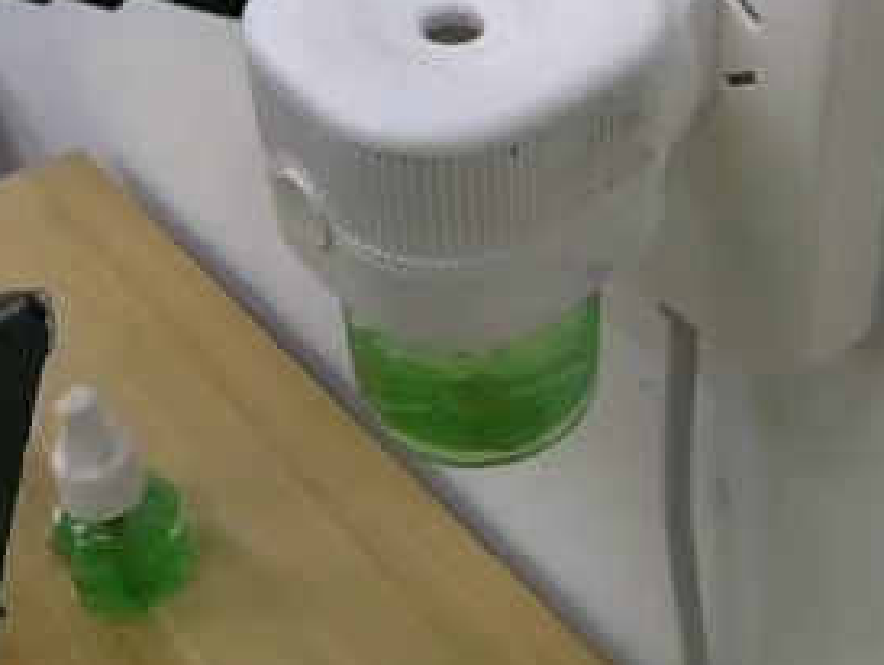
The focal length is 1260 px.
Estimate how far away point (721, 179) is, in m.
0.20
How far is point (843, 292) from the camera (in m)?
0.20
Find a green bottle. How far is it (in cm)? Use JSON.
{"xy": [117, 524], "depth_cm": 40.3}
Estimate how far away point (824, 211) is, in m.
0.19
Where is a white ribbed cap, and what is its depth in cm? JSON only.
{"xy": [469, 111], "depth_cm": 14.3}
